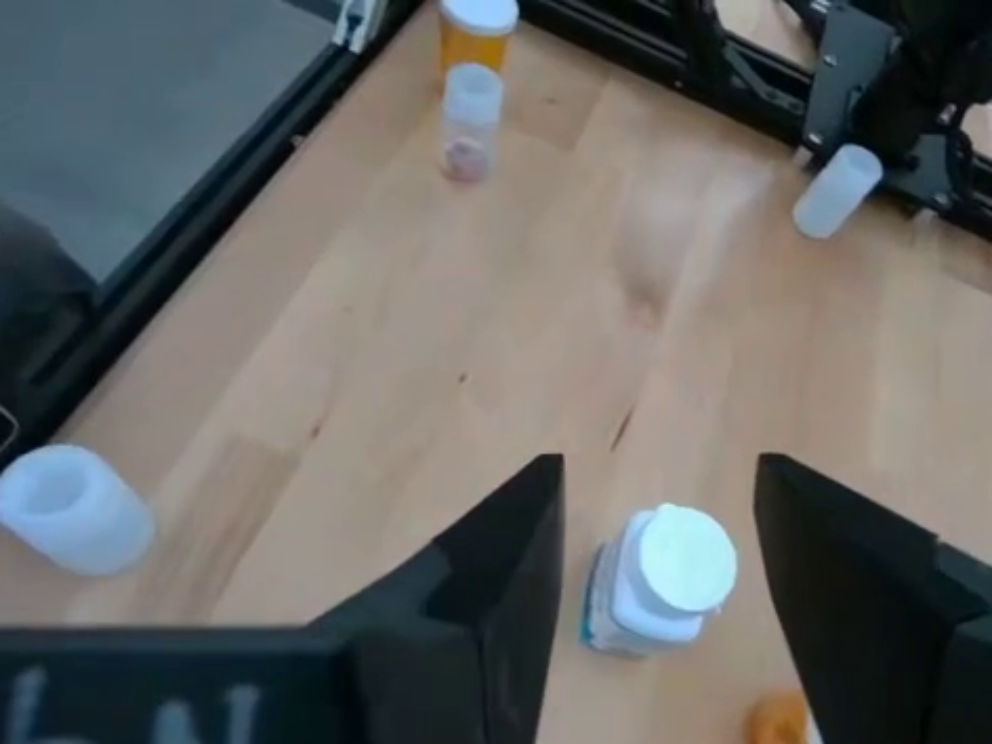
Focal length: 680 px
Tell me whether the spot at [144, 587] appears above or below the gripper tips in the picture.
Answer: Below.
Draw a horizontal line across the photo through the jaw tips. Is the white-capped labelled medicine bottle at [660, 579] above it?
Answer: Nope.
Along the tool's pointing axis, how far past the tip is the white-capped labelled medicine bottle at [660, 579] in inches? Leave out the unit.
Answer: 4.3
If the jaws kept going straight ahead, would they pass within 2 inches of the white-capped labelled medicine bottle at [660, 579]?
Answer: Nope.
